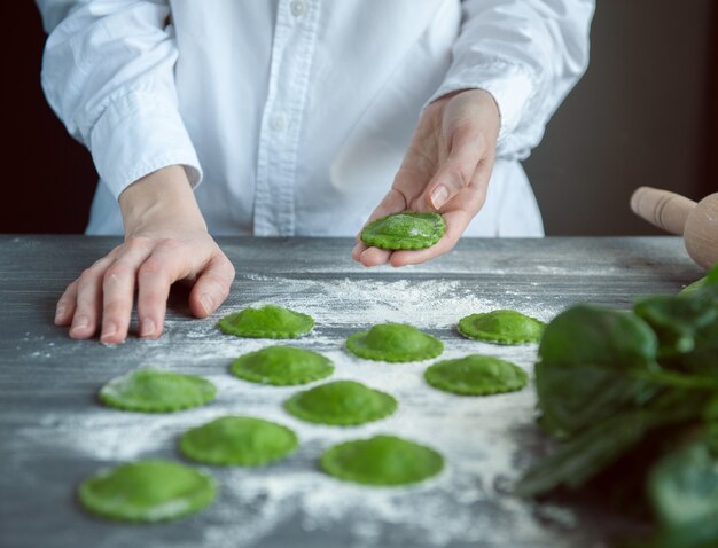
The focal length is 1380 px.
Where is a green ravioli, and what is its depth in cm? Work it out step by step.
Position in the image: (147, 491)
Edge pixels: (78, 494), (216, 488)
Span in the image = sqrt((216 - 78)^2 + (494 - 488)^2) = 138 px
True span ≈ 6.9 cm
Distance from the camera = focal length * true span / span in the image = 1380 * 6.9 / 138 = 69.0 cm
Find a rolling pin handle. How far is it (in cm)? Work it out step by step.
Position in the image: (662, 208)
Edge pixels: (631, 196), (687, 218)
Span in the image = sqrt((687 - 631)^2 + (218 - 196)^2) = 60 px
True span ≈ 4.8 cm
Distance from the camera = focal length * true span / span in the image = 1380 * 4.8 / 60 = 110.4 cm
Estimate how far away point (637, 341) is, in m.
0.69
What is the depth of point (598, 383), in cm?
69.5
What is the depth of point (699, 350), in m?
0.71
